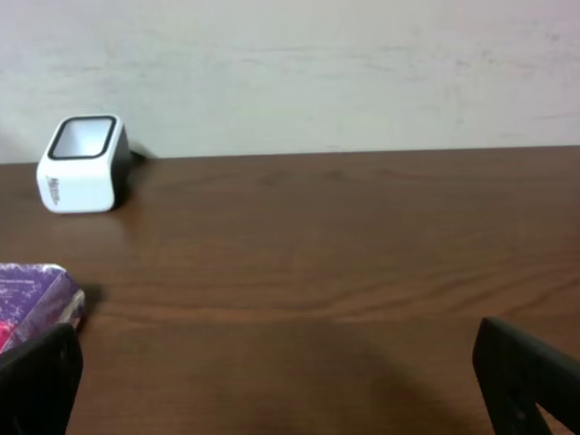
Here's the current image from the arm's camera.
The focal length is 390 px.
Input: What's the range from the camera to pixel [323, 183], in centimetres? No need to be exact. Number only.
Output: 53
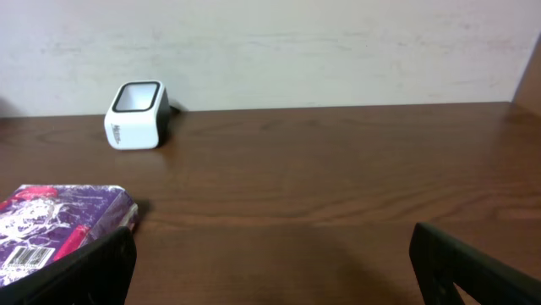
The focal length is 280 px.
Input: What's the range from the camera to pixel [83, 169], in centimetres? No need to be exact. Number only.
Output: 44
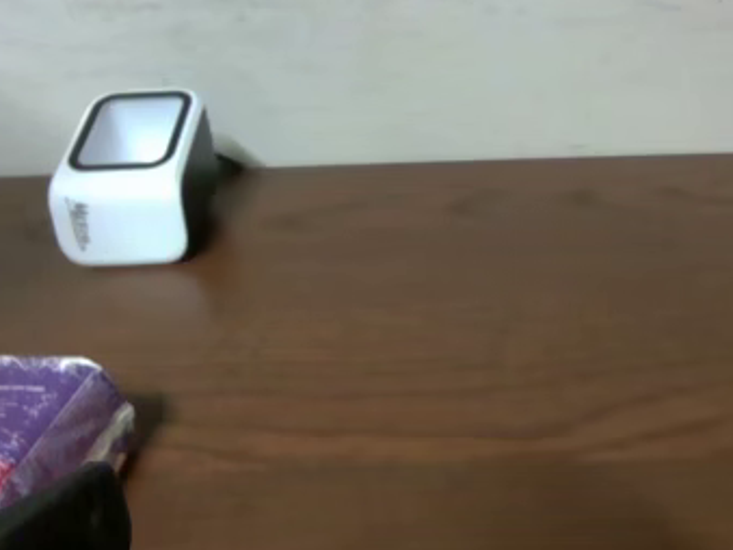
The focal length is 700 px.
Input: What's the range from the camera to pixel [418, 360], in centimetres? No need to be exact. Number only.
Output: 39
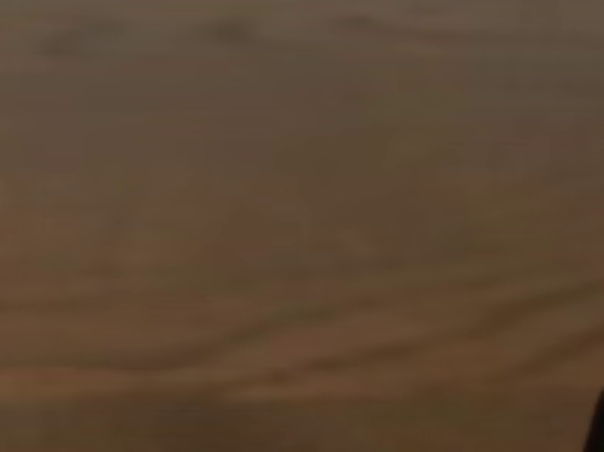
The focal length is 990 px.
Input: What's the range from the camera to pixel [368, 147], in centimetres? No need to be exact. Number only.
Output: 46
